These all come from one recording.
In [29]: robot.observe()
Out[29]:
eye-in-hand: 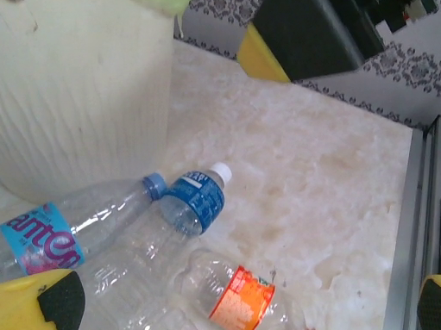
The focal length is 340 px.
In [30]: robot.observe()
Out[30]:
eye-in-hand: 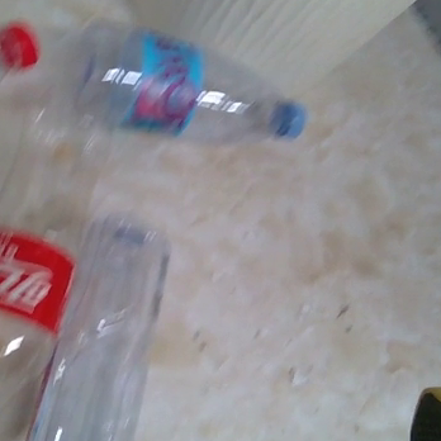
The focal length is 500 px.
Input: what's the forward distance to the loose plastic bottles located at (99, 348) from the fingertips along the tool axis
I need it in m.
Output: approx. 0.153 metres
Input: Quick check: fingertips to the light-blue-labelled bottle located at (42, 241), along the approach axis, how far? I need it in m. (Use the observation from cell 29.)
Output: approx. 0.170 metres
